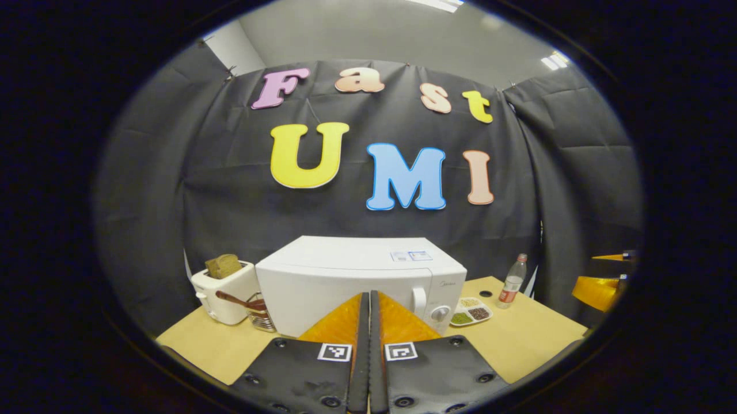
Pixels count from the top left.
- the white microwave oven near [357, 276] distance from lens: 12.5 in
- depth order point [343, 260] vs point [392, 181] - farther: point [392, 181]
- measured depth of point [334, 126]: 28.9 in
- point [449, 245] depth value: 31.8 in
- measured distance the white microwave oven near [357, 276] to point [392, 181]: 22.1 in
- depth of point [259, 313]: 13.7 in
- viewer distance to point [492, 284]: 25.0 in
